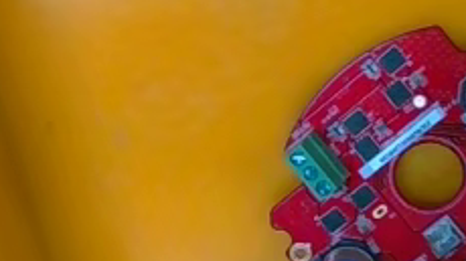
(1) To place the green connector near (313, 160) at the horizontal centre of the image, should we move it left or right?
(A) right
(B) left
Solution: B
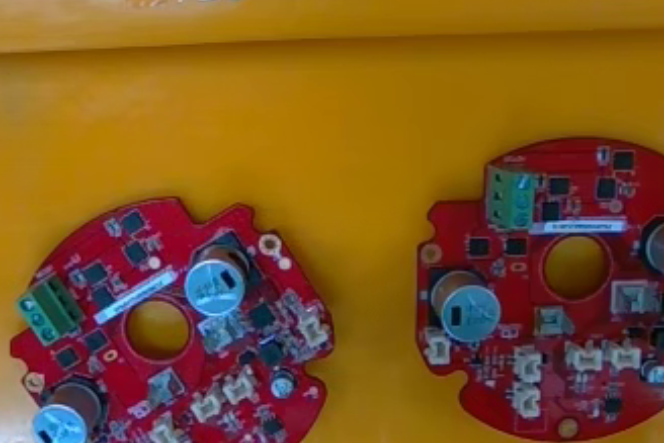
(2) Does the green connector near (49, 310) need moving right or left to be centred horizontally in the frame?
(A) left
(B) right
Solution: B
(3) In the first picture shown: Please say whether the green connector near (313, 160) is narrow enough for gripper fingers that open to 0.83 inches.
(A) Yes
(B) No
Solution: A
